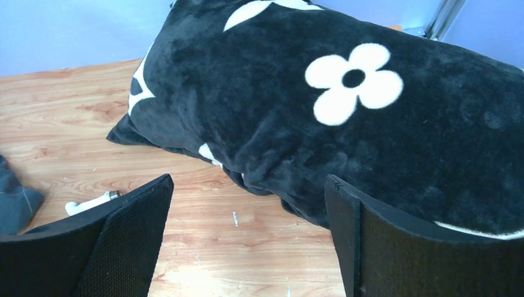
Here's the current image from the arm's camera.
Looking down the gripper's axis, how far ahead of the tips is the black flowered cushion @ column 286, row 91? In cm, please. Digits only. 17.5
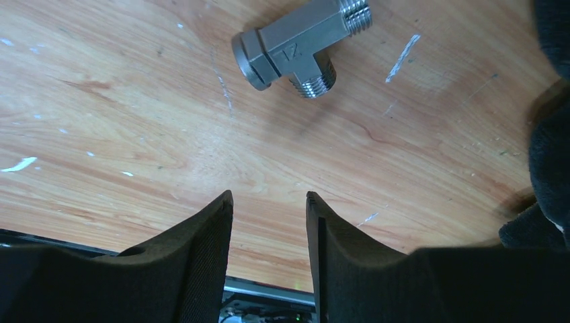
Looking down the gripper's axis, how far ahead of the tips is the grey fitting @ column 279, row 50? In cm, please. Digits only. 2.5
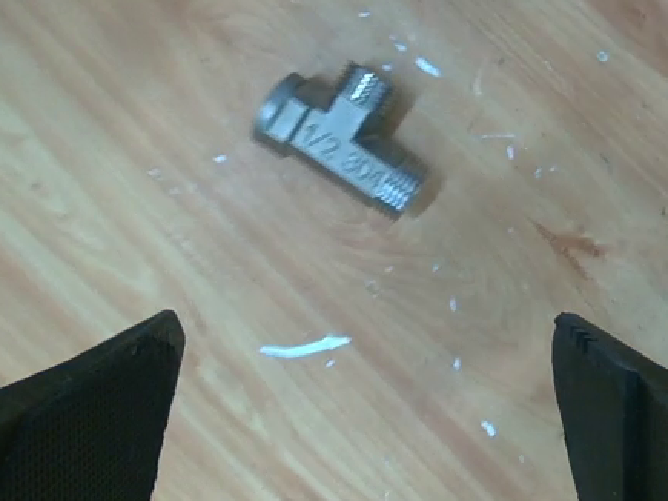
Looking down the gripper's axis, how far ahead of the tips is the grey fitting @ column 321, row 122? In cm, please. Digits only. 7.6
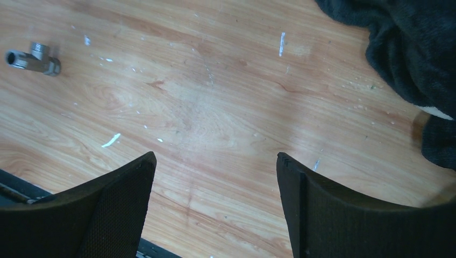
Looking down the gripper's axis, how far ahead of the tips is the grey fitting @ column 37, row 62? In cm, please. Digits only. 16.6
